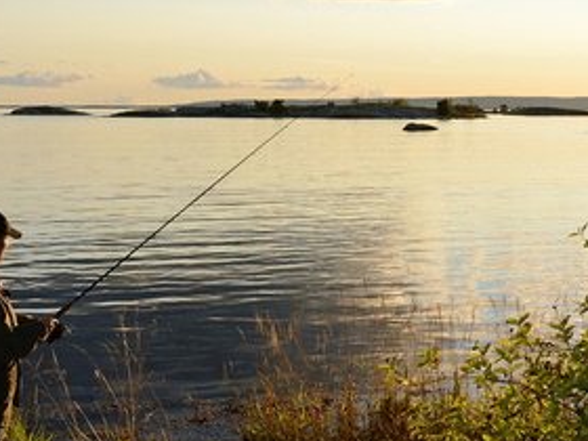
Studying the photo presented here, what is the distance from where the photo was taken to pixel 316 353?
16.5 meters

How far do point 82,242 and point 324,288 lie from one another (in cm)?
1119

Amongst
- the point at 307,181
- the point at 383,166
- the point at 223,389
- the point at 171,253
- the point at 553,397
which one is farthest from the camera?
the point at 383,166

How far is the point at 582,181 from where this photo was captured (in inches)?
2050

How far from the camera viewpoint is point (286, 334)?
18.0 meters

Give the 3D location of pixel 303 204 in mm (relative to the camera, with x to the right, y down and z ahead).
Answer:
(472, -755, 42424)

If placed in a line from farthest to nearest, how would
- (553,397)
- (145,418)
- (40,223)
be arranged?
(40,223) → (145,418) → (553,397)

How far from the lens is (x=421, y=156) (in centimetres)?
7710

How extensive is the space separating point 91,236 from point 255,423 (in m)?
22.4

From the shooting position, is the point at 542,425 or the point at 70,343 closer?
the point at 542,425

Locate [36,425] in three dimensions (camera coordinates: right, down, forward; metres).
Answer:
(-3.29, 2.60, 12.72)

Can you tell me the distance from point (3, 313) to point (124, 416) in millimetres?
5498

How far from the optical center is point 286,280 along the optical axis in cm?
2437

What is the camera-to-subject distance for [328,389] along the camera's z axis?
13.5 meters

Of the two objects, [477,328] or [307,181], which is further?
[307,181]

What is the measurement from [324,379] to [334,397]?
3.05 metres

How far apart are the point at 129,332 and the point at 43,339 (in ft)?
37.2

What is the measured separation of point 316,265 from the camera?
26431mm

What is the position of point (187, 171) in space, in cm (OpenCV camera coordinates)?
(-690, -333, 6199)

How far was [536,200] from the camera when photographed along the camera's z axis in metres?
41.8

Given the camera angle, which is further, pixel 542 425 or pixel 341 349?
pixel 341 349

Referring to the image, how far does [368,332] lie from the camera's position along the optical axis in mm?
17325

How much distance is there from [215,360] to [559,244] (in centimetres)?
1525
